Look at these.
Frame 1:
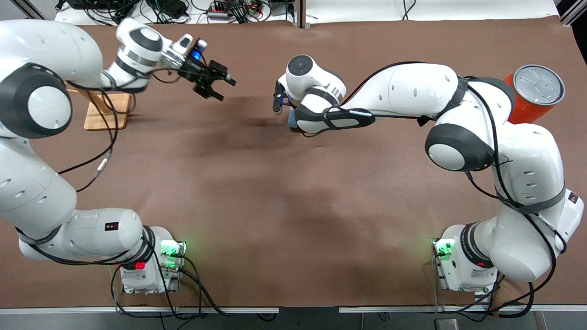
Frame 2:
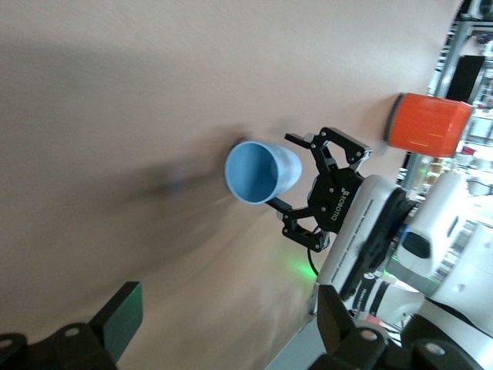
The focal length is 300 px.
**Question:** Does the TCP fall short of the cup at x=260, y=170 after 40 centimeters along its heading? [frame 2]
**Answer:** No

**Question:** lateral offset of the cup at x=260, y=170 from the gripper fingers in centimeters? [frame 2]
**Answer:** 2.7 right

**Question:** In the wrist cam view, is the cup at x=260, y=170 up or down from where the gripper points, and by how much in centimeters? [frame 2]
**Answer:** 6.4 up

